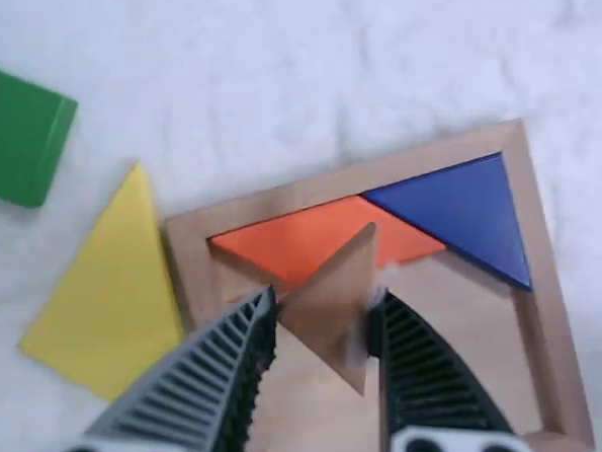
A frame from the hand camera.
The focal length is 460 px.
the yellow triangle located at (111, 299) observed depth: 13.9 cm
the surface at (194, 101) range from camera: 13.9 cm
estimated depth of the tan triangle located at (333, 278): 11.7 cm
